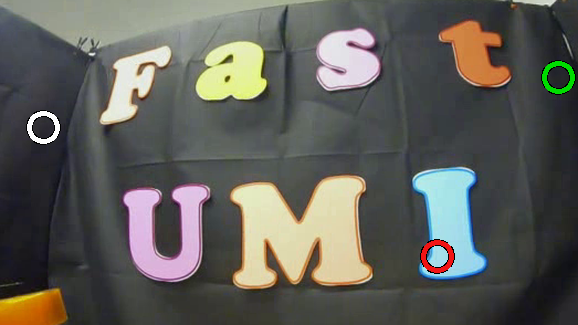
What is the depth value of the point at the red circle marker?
I'd estimate 0.784m.
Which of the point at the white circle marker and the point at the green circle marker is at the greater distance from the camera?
I think the point at the white circle marker.
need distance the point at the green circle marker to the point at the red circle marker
About 0.778m.
